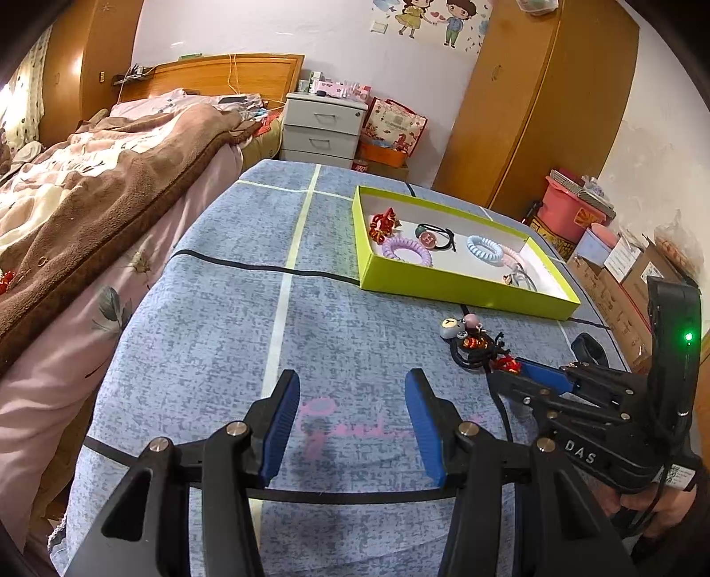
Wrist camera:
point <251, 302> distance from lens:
17.9 cm
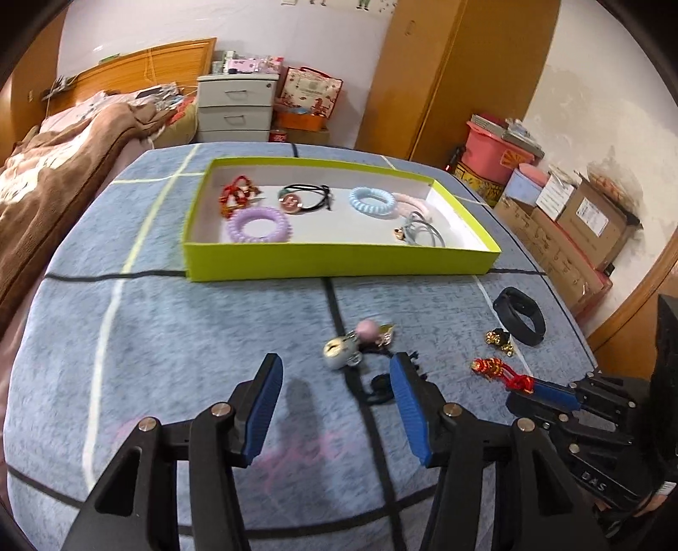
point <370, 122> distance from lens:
136.4 cm
